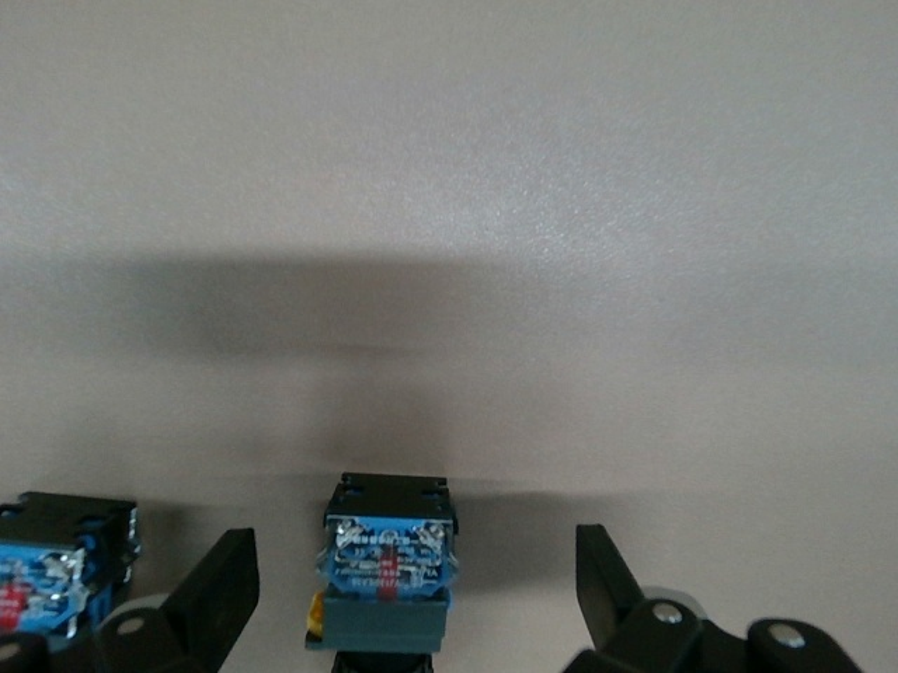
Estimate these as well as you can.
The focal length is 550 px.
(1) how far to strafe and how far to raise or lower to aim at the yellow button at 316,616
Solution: 2.7 cm to the left, then 1.5 cm down.
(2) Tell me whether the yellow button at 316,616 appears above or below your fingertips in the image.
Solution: Below.
